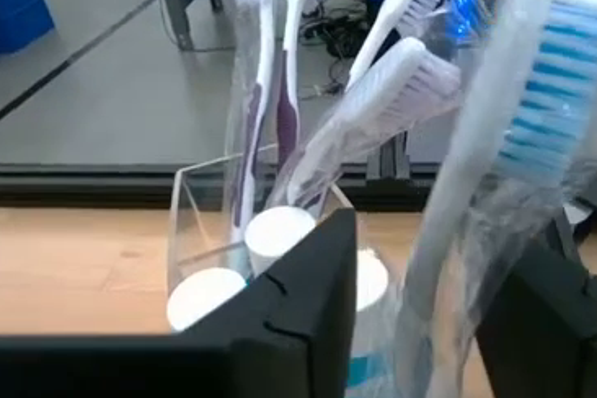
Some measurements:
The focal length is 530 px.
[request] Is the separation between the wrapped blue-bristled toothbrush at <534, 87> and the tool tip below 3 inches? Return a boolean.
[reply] true
